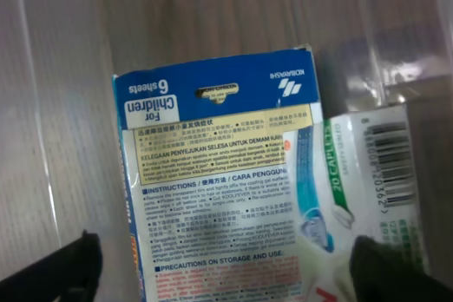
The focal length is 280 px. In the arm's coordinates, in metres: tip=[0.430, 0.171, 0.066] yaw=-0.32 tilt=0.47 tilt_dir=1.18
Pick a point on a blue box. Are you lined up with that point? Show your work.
Blue box: at (212, 191)
Where the gripper would land: (222, 230)
Error right in the picture ≈ -0.005 m
Error up in the picture ≈ 0.019 m
Picture right, in the arm's axes = (cos(yaw), sin(yaw)) = (cos(-0.32), sin(-0.32)) = (0.949, -0.315)
Picture up, in the arm's axes = (-sin(yaw), cos(yaw)) = (0.315, 0.949)
Move = error right · picture right + error up · picture up = -0.005 · (0.949, -0.315) + 0.019 · (0.315, 0.949) = (0.001, 0.020) m
Target = tip + move = (0.430, 0.171) + (0.001, 0.020) = (0.431, 0.191) m
Length of the move = √(0.001² + 0.020²) = 0.02002 m
Lined up (within 0.02 m)? 0.02002 ≥ 0.02, so no
